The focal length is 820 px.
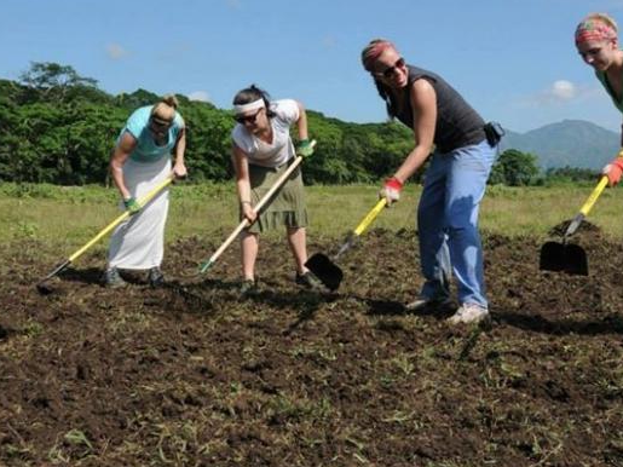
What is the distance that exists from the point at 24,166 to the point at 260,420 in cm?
4416

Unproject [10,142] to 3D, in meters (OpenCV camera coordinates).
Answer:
(-16.20, -4.92, 44.48)

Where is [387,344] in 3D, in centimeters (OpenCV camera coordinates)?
(44, 63, 470)

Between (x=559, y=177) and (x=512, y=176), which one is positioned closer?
(x=559, y=177)

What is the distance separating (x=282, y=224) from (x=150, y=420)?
2.68 meters

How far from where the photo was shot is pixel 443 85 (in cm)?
493

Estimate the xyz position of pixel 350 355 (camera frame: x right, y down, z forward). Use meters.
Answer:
(0.21, 0.67, 4.52)

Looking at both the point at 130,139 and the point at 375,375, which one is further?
the point at 130,139

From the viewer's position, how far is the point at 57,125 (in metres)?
47.8

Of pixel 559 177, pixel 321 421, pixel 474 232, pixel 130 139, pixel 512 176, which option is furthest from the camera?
pixel 512 176

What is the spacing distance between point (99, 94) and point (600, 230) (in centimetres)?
5575

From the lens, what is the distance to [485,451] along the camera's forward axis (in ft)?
11.0

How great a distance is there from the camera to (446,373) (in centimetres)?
420

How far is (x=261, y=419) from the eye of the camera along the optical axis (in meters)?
3.70

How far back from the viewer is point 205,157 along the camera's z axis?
169 feet

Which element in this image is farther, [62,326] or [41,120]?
[41,120]

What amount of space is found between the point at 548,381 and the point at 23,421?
2.46 metres

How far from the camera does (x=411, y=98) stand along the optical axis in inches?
186

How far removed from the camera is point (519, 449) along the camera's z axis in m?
3.36

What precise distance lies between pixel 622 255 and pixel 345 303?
11.3 ft

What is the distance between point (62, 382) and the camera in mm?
4212

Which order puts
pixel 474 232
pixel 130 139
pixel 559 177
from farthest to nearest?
1. pixel 559 177
2. pixel 130 139
3. pixel 474 232

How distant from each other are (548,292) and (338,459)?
3.39 meters
